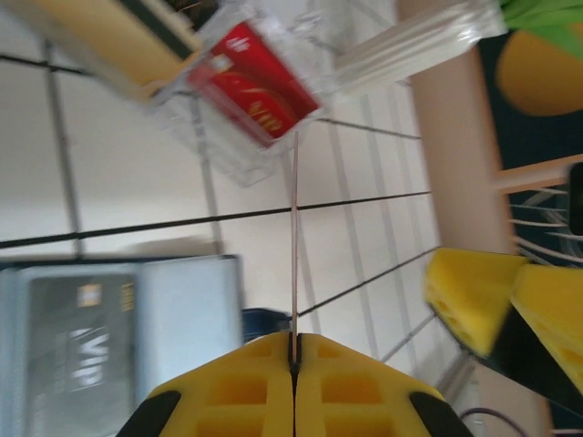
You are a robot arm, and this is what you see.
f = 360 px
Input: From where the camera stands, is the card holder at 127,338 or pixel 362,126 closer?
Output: the card holder at 127,338
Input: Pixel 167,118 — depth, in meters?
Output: 0.261 meters
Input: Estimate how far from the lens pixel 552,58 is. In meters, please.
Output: 0.580 meters
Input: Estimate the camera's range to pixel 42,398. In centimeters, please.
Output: 17.2 centimeters
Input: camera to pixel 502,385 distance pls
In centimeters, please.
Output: 66.2 centimeters
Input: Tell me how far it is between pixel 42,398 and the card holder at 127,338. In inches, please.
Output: 1.8 inches
